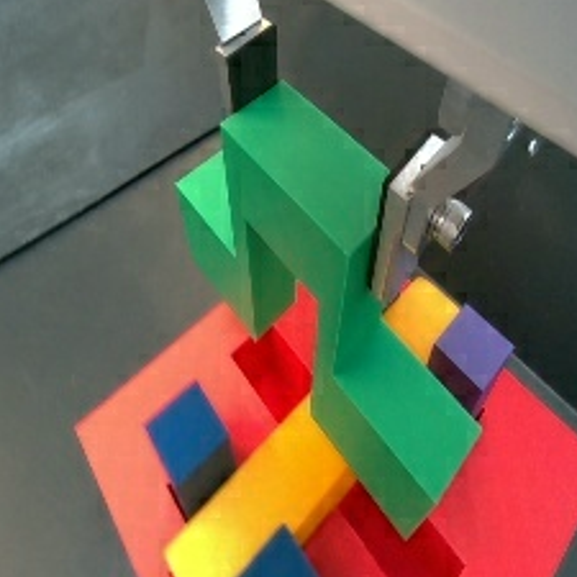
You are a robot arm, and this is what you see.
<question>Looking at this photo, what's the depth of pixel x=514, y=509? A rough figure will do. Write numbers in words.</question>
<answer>nine inches</answer>
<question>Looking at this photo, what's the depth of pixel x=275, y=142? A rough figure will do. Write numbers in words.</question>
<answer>six inches</answer>
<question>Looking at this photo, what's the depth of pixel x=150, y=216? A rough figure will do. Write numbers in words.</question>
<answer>seventeen inches</answer>
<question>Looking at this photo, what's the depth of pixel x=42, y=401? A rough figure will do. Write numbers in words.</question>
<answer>thirteen inches</answer>
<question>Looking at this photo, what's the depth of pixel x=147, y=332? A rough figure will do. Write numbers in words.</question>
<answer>fourteen inches</answer>
